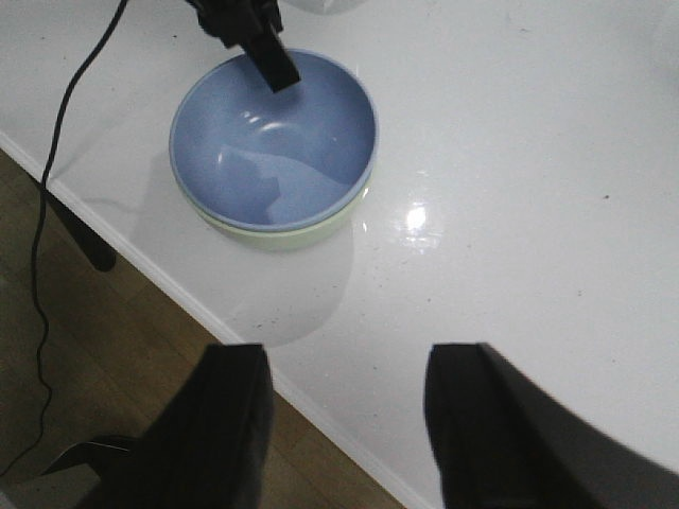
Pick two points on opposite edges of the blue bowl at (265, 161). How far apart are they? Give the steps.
Real size ≈ 13.1 cm
Edges: (170, 146), (375, 137)
Apparent size = sqrt((375 - 170)^2 + (146 - 137)^2) = 205 px
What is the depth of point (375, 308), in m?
0.356
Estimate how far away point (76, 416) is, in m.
1.085
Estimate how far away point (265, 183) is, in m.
0.383
